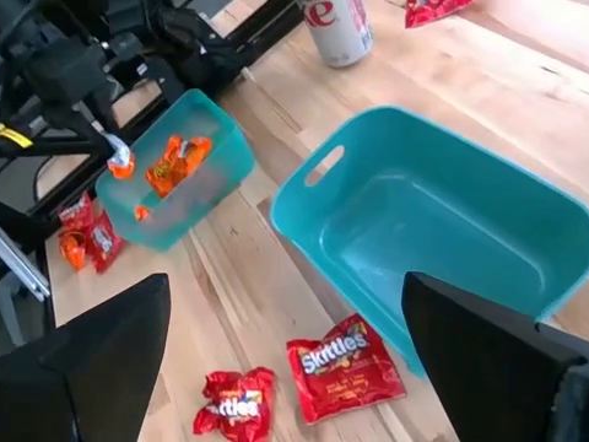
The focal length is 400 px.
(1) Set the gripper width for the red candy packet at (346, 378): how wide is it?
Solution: 8.0 cm
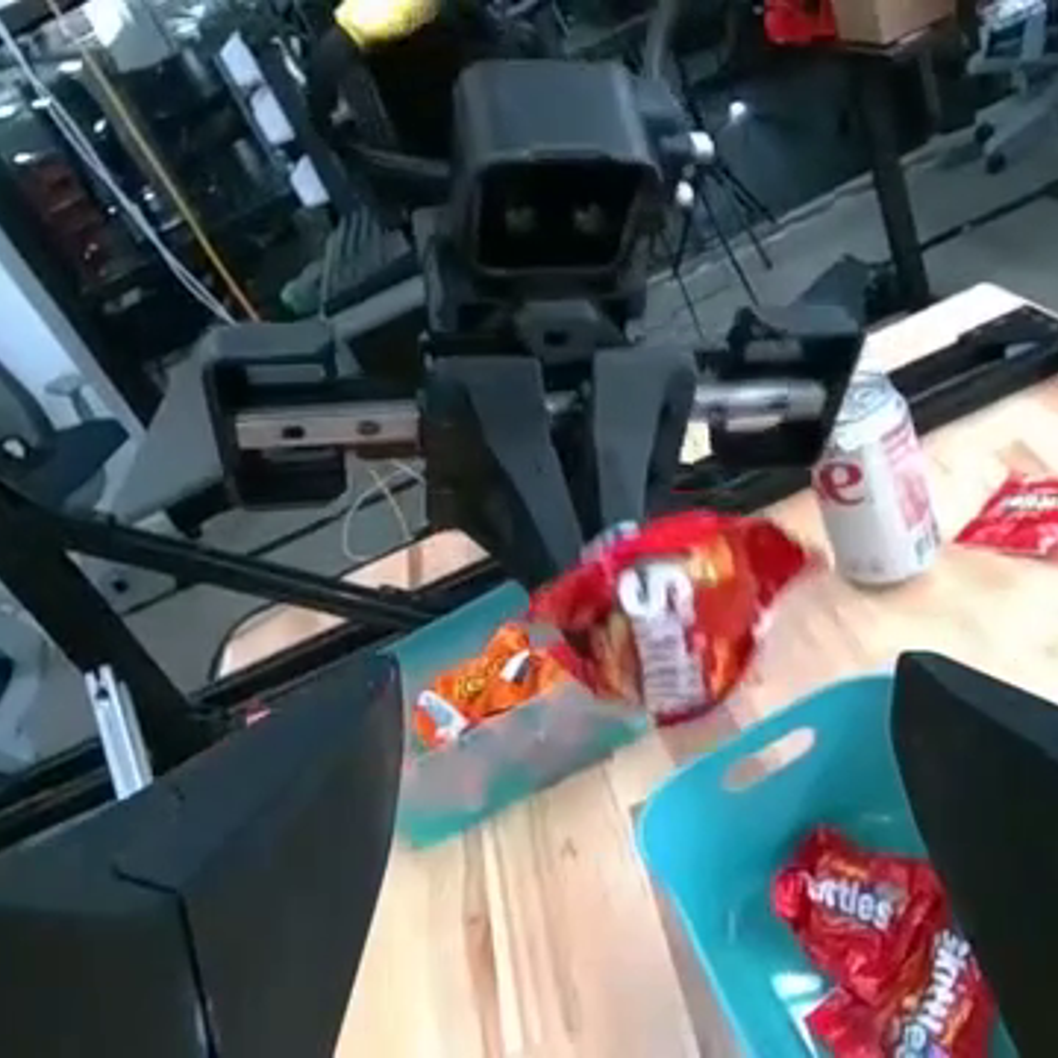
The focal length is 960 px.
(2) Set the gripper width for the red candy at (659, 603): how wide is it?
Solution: 3.9 cm
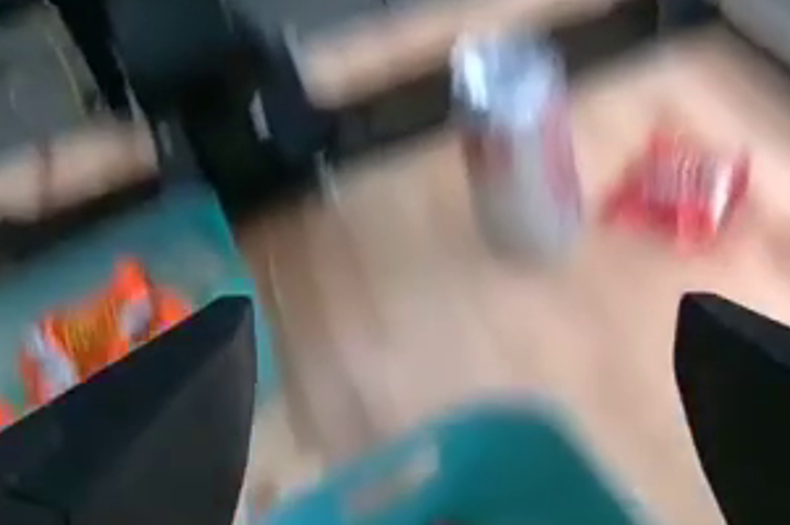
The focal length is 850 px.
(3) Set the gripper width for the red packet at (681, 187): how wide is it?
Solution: 7.2 cm
